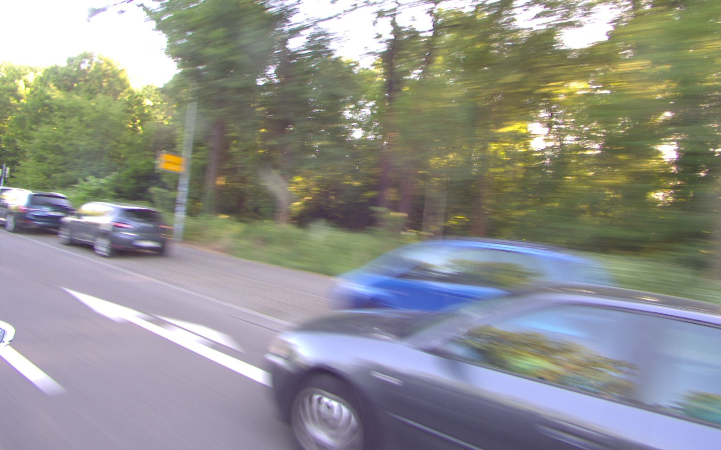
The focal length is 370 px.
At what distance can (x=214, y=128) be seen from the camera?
1830cm

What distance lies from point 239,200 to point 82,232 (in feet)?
38.1

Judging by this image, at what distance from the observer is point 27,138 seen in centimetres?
3111

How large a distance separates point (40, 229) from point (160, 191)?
6023mm

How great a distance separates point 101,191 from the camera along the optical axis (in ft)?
66.4

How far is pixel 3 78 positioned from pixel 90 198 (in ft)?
162

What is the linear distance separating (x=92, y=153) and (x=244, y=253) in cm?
2259

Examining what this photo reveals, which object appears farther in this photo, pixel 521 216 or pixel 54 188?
pixel 54 188

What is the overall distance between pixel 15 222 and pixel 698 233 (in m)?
20.5

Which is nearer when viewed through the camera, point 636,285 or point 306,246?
point 636,285

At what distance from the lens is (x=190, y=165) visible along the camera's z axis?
1891 cm

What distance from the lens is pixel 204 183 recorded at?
20233 mm

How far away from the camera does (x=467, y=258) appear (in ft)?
15.8

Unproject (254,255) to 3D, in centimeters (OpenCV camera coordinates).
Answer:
(-374, 69, 1291)

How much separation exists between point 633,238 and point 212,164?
56.5ft

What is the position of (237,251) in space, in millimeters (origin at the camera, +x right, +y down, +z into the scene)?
(-4485, 576, 13316)

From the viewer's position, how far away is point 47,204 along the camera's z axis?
13.0 meters

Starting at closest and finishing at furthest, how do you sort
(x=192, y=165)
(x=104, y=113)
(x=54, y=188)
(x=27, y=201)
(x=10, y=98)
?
(x=27, y=201)
(x=192, y=165)
(x=54, y=188)
(x=104, y=113)
(x=10, y=98)

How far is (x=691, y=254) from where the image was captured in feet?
30.6

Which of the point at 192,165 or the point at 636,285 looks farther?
the point at 192,165

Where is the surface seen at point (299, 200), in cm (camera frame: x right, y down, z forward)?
(-463, -242, 2711)

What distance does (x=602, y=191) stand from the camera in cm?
1178

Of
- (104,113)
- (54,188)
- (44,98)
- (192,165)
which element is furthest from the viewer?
(44,98)
